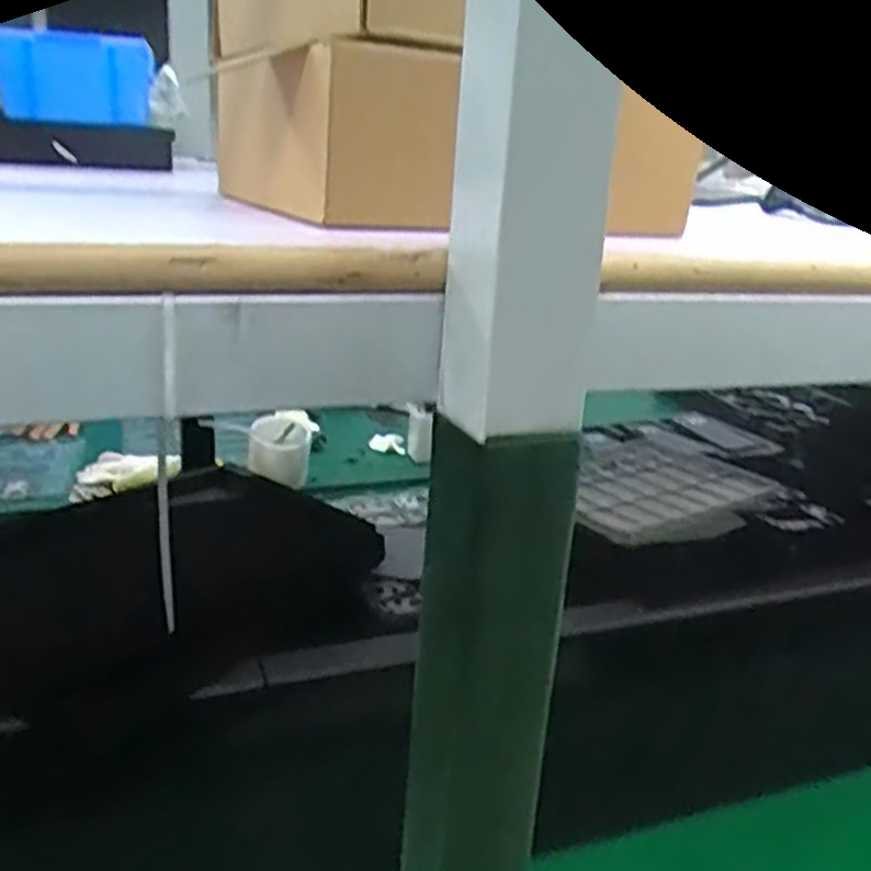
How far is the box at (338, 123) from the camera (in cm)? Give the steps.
Opposite edges: (216, 134), (456, 134)
True span ≈ 12.0 cm
Apparent span = 456 - 216 = 240 px
Focal length ≈ 870 px
Distance from the camera = focal length * true span / apparent span = 870 * 12.0 / 240 = 43.5 cm
